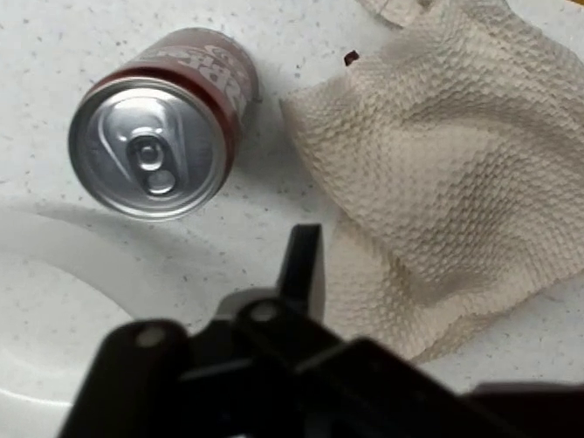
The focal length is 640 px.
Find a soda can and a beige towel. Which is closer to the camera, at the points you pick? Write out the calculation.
Soda can: at (154, 134), depth ≈ 22.1 cm
Beige towel: at (461, 139), depth ≈ 30.1 cm
Depths: 22.1 < 30.1
Closer: soda can
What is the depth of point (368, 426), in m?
0.083
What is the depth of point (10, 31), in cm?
30.4
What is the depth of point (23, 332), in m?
0.360
